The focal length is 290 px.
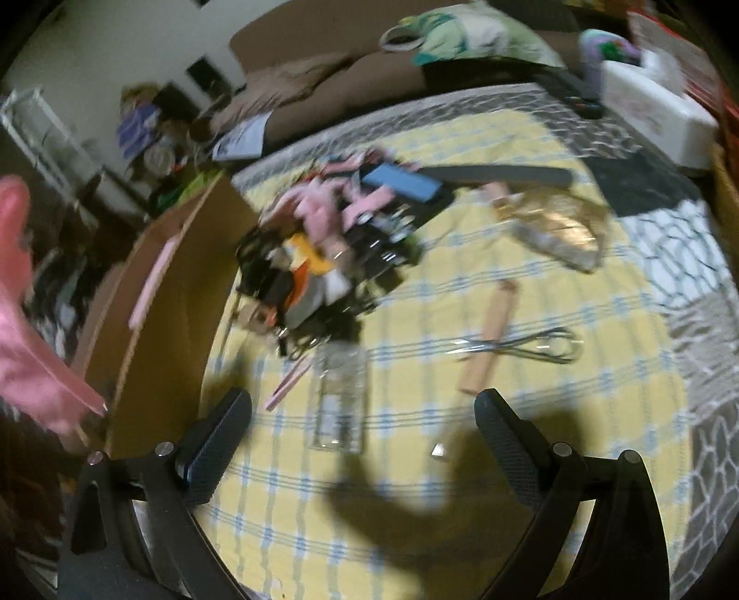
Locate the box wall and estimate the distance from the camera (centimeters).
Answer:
(185, 296), 24.9 centimeters

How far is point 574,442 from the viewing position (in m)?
0.116

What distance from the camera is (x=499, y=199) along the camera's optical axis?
21.0 centimetres

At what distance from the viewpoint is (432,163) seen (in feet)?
0.947

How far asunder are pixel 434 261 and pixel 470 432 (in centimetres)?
13.3

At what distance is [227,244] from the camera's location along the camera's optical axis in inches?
12.38

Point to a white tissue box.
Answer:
(656, 111)

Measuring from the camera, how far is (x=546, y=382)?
142 millimetres

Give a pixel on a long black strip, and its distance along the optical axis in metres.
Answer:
(499,176), 0.216 metres

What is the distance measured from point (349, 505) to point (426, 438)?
0.221 feet

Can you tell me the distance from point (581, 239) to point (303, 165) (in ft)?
1.372

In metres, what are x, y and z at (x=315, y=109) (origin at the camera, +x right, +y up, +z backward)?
(-0.165, 0.683, -0.805)

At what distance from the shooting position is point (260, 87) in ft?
2.804

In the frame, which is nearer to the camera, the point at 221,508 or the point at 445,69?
the point at 221,508

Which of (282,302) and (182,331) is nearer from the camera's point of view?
(282,302)

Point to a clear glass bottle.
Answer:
[340,397]

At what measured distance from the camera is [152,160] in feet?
3.932

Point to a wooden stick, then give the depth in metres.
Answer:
(492, 333), 0.164 metres

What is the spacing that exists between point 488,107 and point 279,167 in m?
0.378

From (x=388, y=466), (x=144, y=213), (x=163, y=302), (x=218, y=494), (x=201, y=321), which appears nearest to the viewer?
(x=388, y=466)

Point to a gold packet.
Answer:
[559, 231]

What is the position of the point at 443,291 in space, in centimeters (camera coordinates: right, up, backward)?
(5.9, 1.1, -20.3)

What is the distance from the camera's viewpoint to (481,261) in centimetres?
20.2
